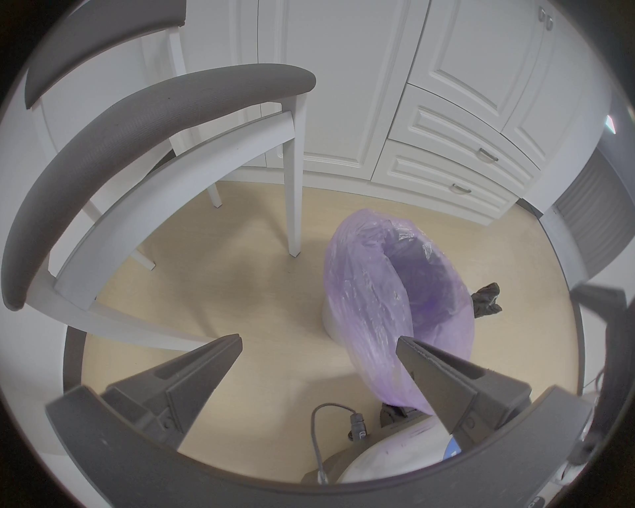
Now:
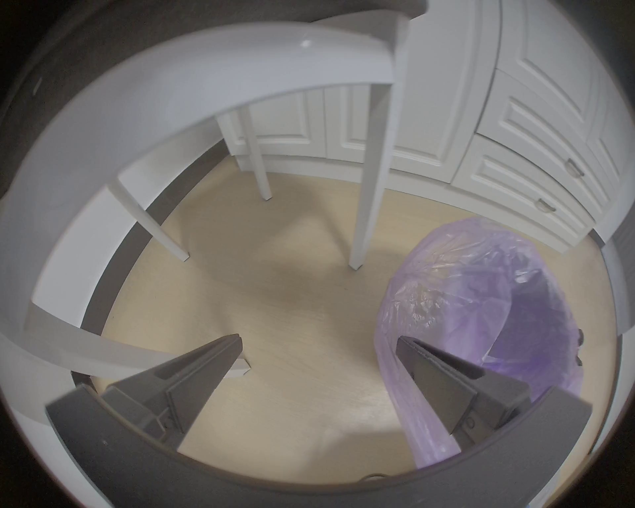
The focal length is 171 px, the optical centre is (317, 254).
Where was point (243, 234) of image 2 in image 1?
[201, 239]
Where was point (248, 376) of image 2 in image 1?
hidden
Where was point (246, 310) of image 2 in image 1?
[213, 300]
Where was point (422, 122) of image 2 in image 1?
[342, 134]
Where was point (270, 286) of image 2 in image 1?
[230, 279]
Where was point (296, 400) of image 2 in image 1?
[265, 362]
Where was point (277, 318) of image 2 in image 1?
[240, 302]
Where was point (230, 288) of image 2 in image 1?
[197, 285]
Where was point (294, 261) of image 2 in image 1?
[246, 256]
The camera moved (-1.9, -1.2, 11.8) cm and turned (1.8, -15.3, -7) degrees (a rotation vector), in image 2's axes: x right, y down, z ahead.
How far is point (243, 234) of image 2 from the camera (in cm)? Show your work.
In image 1: (201, 239)
Lens distortion: too large to triangulate
Estimated depth ≈ 47.3 cm
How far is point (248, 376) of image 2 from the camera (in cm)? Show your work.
In image 1: hidden, so can't triangulate
Estimated depth ≈ 28.3 cm
